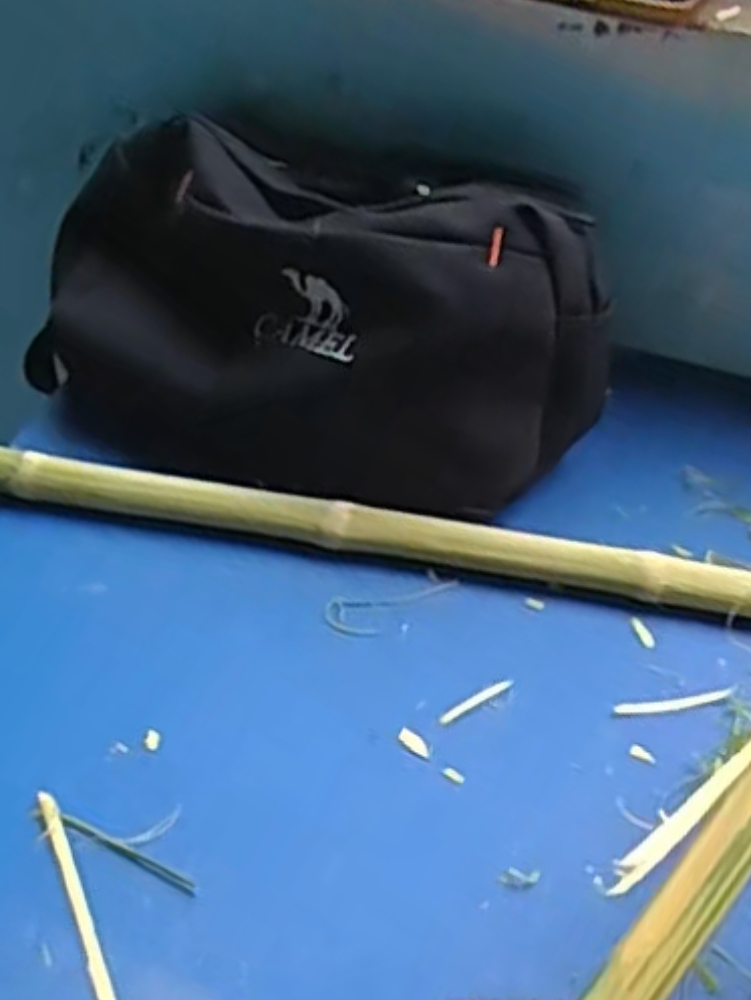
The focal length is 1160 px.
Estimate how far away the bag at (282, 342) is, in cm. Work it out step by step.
Endpoints: (51, 261), (608, 386)
Actual size ≈ 28.0 cm
Apparent size = √((608 − 51)² + (386 − 261)²) = 571 px
Distance = focal length × actual size / apparent size = 1160 × 28.0 / 571 = 56.9 cm
